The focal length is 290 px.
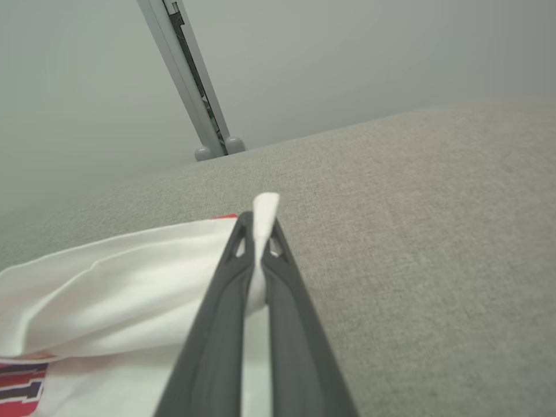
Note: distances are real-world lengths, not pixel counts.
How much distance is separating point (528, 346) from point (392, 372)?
5.8cm

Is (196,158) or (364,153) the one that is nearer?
(364,153)

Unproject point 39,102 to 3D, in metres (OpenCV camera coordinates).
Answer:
(-0.475, -0.213, 0.522)

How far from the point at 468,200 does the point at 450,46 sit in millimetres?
463

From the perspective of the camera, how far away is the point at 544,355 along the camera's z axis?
117 mm

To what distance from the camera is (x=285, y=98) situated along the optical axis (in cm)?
56.1

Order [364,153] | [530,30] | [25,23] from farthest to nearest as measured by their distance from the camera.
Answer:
[530,30], [25,23], [364,153]

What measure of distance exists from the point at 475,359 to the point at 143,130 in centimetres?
62.4

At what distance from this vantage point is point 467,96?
55.9cm

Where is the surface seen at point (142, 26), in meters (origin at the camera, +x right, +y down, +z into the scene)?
(-0.232, -0.312, 0.462)

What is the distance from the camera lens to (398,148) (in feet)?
0.811

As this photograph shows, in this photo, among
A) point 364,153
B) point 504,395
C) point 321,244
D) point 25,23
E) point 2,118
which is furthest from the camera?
point 2,118

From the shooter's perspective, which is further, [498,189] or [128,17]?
[128,17]

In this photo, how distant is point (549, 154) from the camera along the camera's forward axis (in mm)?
203

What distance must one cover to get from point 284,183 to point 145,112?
1.463 ft

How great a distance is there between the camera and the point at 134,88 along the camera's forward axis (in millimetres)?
523

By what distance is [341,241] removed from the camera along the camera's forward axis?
0.181 meters

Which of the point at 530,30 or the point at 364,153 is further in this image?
the point at 530,30

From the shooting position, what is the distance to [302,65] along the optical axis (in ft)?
1.718

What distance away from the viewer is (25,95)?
51.3 centimetres

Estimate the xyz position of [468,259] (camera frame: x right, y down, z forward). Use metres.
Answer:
(0.101, 0.027, 0.155)

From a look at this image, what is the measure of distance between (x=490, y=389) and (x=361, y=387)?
5.0cm

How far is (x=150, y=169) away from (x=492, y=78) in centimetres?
71.8
